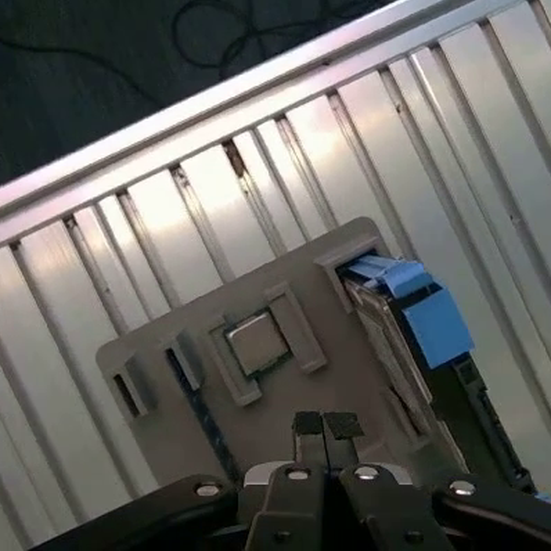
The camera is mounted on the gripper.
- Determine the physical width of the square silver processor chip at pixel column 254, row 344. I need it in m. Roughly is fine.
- 0.03 m
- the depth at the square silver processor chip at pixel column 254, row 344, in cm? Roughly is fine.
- 36 cm
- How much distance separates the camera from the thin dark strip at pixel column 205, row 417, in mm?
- 352 mm
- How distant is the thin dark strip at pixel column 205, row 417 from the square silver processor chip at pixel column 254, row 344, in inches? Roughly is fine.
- 2 in
